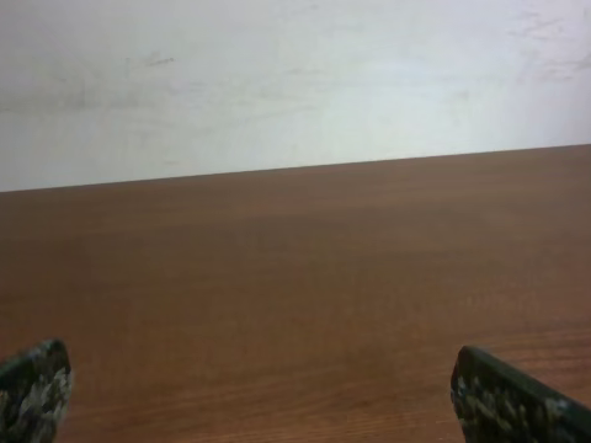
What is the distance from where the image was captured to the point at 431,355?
315 mm

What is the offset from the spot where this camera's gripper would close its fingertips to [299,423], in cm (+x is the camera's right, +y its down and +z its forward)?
(1.0, 9.9, 16.7)

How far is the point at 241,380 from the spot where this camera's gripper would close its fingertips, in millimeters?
215

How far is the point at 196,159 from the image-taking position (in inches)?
23.75

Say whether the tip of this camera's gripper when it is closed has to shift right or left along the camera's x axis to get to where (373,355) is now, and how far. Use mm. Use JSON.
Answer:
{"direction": "right", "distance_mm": 67}

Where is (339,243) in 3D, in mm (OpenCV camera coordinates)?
(48, 24, 453)

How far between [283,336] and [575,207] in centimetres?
42.8

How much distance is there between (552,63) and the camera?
64.4cm

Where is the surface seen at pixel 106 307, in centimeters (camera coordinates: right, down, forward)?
(-17.5, 7.9, 35.7)

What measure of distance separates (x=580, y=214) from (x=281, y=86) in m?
0.42

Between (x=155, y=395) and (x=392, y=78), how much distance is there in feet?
1.74

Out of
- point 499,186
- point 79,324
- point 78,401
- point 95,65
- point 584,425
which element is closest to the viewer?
point 584,425

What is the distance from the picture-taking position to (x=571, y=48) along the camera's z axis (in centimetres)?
63.8

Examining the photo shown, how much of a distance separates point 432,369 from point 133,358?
23.0 cm

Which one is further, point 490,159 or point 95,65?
point 490,159

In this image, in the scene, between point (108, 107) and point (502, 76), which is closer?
point (108, 107)

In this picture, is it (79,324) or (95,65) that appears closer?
(79,324)

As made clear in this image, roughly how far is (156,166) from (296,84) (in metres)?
0.24

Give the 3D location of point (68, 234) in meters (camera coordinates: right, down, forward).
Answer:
(-0.276, 0.016, 0.466)

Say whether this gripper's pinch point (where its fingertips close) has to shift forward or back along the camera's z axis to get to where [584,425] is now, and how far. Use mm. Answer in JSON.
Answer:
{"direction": "back", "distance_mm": 30}

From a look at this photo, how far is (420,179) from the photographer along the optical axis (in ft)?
1.97

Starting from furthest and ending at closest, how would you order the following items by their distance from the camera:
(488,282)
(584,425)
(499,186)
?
(499,186) → (488,282) → (584,425)

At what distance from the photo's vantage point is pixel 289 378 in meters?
0.29

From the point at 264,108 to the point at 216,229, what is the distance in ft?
0.70

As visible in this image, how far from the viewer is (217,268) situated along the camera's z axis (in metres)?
0.41

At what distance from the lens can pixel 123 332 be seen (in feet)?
1.08

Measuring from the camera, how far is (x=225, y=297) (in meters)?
0.37
